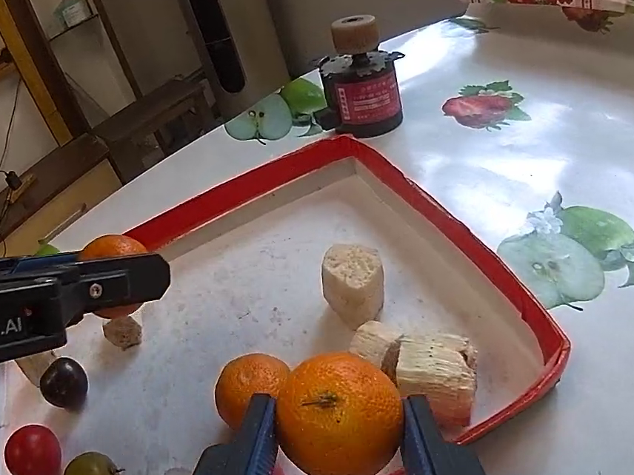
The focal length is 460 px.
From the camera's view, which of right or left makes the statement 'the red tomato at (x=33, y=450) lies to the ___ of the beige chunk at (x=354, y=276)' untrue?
Right

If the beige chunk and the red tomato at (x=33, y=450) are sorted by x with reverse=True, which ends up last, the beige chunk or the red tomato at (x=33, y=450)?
The red tomato

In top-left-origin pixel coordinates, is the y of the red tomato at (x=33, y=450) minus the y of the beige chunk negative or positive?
Positive

